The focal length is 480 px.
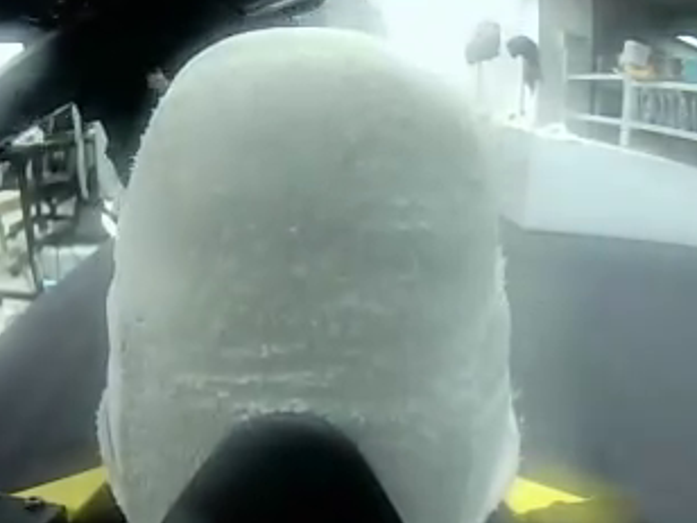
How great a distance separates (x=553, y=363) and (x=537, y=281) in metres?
0.12

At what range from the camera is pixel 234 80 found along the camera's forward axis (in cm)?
6.8

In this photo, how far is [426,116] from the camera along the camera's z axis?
72 mm

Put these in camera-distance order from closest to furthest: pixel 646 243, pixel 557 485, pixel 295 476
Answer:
pixel 295 476 < pixel 557 485 < pixel 646 243

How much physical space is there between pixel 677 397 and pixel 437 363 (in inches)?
7.66

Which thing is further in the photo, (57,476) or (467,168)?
(57,476)

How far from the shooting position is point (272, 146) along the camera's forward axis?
0.221ft

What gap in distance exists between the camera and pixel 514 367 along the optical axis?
0.21 m

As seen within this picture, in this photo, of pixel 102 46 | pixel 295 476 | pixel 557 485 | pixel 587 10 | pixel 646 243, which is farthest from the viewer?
pixel 587 10

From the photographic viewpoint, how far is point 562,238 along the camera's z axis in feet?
1.48

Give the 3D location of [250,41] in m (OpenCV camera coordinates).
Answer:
(-0.015, -0.036, 0.072)

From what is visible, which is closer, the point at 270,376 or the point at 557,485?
the point at 270,376

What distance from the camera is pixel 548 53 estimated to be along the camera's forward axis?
4.54 m

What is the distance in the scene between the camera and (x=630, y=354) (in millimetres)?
227

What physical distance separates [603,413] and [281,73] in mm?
185

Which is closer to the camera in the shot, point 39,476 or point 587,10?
point 39,476

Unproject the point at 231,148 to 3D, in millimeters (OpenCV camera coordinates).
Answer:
(-17, -17, 67)

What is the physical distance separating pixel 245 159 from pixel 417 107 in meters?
0.03

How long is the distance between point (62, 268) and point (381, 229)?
6.778ft

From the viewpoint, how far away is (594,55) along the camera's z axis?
4.49 meters

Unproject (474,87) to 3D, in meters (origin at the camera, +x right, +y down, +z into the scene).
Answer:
(1.308, -1.798, 4.589)

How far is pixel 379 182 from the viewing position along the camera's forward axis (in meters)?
0.07

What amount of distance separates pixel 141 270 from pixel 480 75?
5.09m
